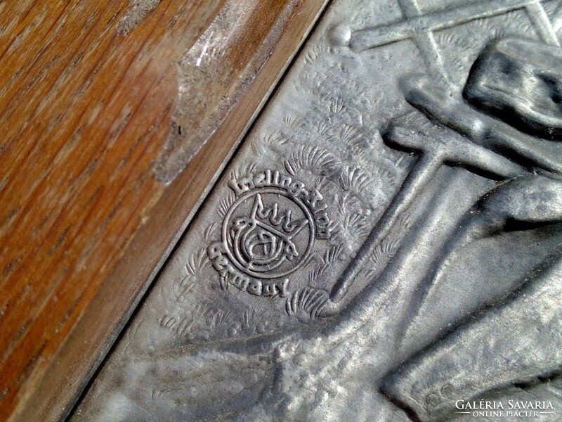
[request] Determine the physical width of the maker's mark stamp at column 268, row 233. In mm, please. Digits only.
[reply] 12
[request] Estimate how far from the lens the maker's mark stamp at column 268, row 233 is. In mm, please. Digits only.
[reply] 80
